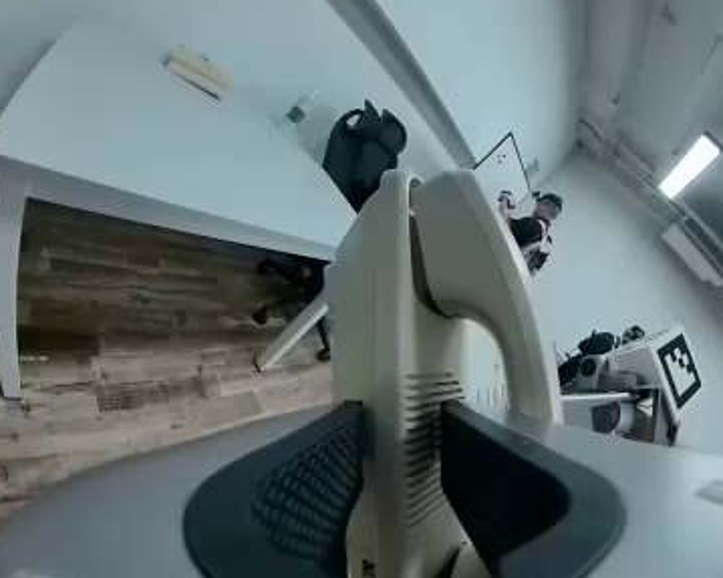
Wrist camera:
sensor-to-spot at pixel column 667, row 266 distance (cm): 277
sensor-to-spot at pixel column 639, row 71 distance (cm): 164
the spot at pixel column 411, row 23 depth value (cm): 122
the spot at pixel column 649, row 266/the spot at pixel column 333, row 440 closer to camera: spot at pixel column 333, row 440
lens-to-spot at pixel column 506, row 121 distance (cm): 220
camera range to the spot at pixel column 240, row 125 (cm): 87
